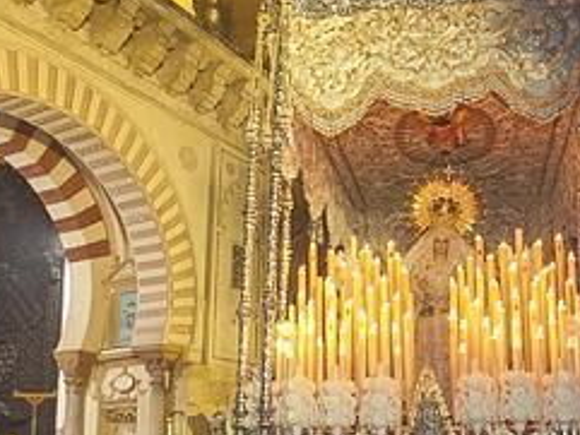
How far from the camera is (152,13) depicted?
1176cm

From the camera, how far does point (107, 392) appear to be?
12736mm

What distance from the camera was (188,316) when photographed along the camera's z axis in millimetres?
12163

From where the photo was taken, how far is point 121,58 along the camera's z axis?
38.5ft

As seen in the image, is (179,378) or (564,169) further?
(179,378)

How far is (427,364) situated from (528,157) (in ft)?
8.50

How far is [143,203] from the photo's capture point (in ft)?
39.1

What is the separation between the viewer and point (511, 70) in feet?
25.2

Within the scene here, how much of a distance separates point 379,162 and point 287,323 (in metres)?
2.76

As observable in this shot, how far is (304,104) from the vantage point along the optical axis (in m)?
8.49

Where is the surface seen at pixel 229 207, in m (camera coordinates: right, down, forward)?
(-0.85, -0.14, 13.19)

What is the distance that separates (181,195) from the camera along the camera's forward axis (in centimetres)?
1237

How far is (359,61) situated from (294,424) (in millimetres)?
3327

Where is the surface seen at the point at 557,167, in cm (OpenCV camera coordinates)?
(294, -56, 958)

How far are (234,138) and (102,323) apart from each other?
332cm

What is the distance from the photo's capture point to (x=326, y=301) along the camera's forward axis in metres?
7.89

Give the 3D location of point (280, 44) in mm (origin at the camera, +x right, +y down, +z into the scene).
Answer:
(-71, -1573, 8217)

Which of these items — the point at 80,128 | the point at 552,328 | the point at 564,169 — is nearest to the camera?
the point at 552,328

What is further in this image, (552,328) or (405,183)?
(405,183)

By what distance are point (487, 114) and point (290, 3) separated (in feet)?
8.03

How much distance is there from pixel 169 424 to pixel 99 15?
17.1 ft

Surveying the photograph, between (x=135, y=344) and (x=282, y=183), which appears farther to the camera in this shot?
(x=135, y=344)

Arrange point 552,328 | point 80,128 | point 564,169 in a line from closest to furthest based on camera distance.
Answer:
1. point 552,328
2. point 564,169
3. point 80,128
